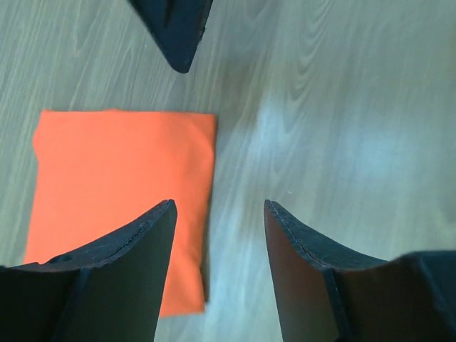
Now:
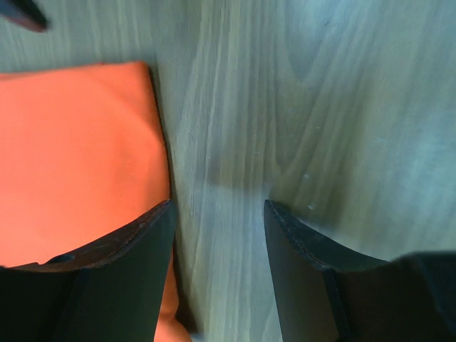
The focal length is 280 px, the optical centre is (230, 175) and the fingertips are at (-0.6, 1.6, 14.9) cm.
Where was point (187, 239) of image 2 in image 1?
[213, 217]
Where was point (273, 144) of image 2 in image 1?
[274, 160]
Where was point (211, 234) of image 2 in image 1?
[231, 213]
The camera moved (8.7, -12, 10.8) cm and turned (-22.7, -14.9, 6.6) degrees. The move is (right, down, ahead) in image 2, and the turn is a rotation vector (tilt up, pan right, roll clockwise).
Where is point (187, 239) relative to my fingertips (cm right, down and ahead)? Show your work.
In image 1: (213, 217)
Lens distortion: small
Corrected for the turn = (213, 217) rotated by (22.7, 14.9, -6.6) degrees = (286, 101)
Parallax in y = 101 - 239 = -138 px
Pixels from centre = 101 - 175 = -74 px
Depth = (focal length * move down - pixels from centre * move ahead) / parallax = (280 * (-12) - (-74) * 10.8) / (-138) = (-3360 - (-799.2)) / (-138) = -2560.8 / (-138) = 18.6 cm
Right of the camera = (x - centre x) * depth / focal length = (187 - 230) * 18.6 / 280 = -2.9 cm
Down from the camera = (y - centre y) * depth / focal length = (239 - 175) * 18.6 / 280 = 4.3 cm
From the fingertips = (right, down, depth) - fingertips = (-2.9, 4.3, 18.6) - (-0.6, 1.6, 14.9) = (-2.3, 2.7, 3.7) cm
Between the fingers? no
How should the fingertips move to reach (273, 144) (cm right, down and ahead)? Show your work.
In image 1: (274, 160)
Lens distortion: small
Corrected for the turn = (274, 160) rotated by (22.7, 14.9, -6.6) degrees = (355, 21)
Parallax in y = 21 - 144 = -123 px
Pixels from centre = 21 - 175 = -154 px
Depth = (focal length * move down - pixels from centre * move ahead) / parallax = (280 * (-12) - (-154) * 10.8) / (-123) = (-3360 - (-1663.2)) / (-123) = -1696.8 / (-123) = 13.8 cm
Right of the camera = (x - centre x) * depth / focal length = (273 - 230) * 13.8 / 280 = 2.1 cm
Down from the camera = (y - centre y) * depth / focal length = (144 - 175) * 13.8 / 280 = -1.5 cm
From the fingertips = (right, down, depth) - fingertips = (2.1, -1.5, 13.8) - (-0.6, 1.6, 14.9) = (2.7, -3.1, -1.1) cm
Between the fingers? no
